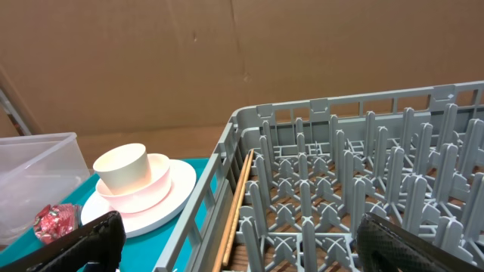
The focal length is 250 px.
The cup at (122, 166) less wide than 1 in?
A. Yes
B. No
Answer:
B
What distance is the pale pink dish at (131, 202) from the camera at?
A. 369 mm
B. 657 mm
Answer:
A
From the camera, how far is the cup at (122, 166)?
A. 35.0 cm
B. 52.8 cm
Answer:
A
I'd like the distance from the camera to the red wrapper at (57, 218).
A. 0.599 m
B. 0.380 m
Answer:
B
